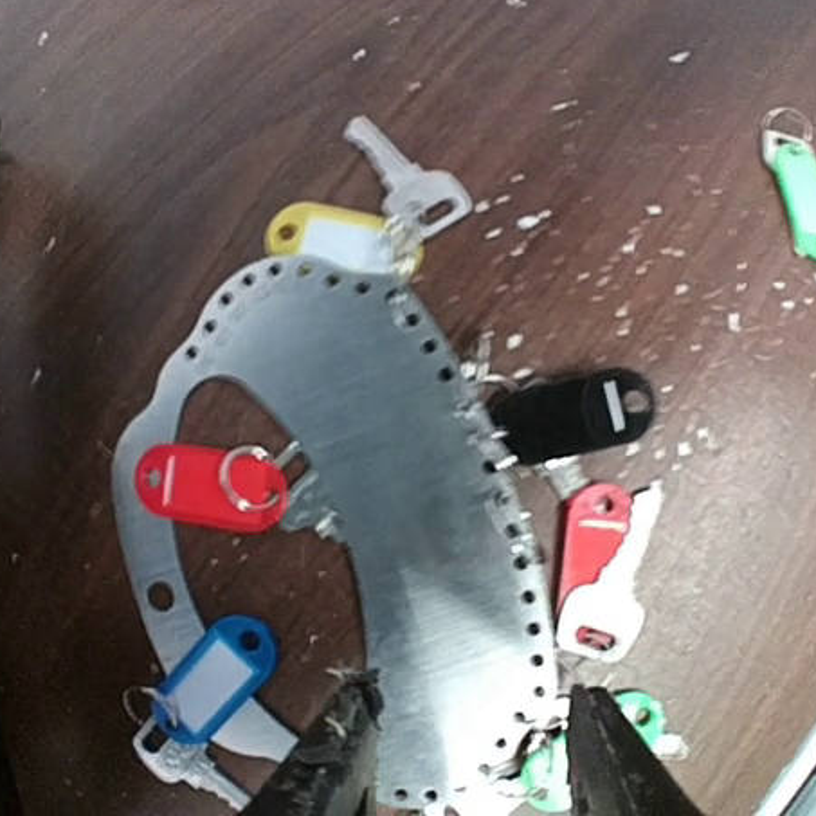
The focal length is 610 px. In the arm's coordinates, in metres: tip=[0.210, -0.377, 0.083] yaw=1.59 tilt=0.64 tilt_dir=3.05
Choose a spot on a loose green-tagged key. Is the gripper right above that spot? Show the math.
Loose green-tagged key: at (807, 197)
Where the gripper would land: (455, 637)
Offset right in the picture ≈ 0.132 m
Offset up in the picture ≈ 0.146 m
Picture right, in the arm's axes = (cos(yaw), sin(yaw)) = (cos(1.59), sin(1.59)) = (-0.019, 1.000)
Picture up, in the arm's axes = (-sin(yaw), cos(yaw)) = (-1.000, -0.019)
Move = offset right × picture right + offset up × picture up = 0.132 × (-0.019, 1.000) + 0.146 × (-1.000, -0.019) = (-0.149, 0.129) m
New position = tip + move = (0.210, -0.377) + (-0.149, 0.129) = (0.061, -0.248) m
Length of the move = √((-0.149)² + 0.129²) = 0.197 m
Lined up (within 0.02 m)? 0.197 ≥ 0.02, so no
